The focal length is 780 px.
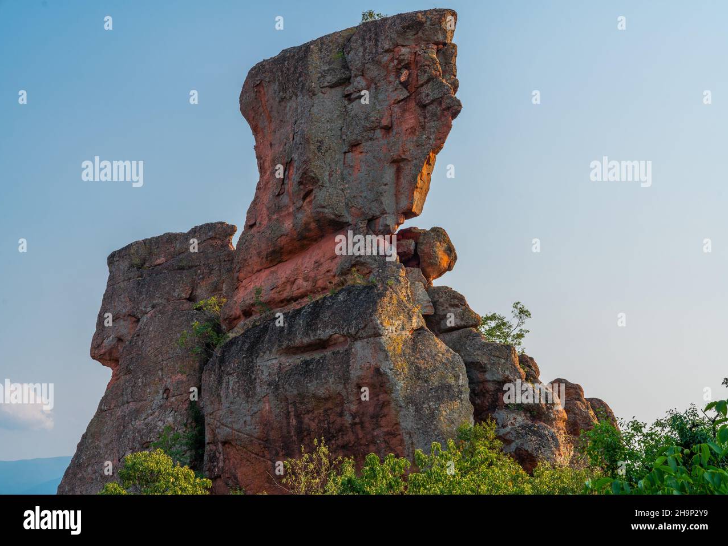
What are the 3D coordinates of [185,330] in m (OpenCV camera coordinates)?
(-8.59, 2.75, 37.49)

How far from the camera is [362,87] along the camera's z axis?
115 feet

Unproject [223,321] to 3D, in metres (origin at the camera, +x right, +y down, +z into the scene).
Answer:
(-6.71, 2.32, 37.30)

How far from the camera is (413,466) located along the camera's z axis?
1030 inches

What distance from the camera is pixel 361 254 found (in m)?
32.6

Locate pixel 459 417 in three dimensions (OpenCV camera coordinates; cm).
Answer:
(334, 507, 2721)

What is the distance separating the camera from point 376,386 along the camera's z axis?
89.7ft

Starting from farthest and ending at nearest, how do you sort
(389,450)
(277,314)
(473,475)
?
(277,314) > (389,450) > (473,475)

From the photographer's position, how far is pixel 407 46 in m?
34.6

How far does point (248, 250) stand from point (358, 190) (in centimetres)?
665

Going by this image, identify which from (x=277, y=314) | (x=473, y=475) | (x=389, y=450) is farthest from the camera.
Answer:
(x=277, y=314)

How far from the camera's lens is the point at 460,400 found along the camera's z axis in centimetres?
2762

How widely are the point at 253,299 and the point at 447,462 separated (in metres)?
17.9

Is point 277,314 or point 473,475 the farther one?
point 277,314

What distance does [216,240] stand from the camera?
41.9m

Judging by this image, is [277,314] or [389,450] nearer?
[389,450]

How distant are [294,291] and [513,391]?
35.3ft

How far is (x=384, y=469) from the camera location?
1967 centimetres

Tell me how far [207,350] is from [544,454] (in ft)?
55.3

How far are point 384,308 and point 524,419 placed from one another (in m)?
6.63

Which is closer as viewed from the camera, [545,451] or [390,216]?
[545,451]

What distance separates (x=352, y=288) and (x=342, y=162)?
7.24 m

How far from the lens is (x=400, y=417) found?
26.8 meters
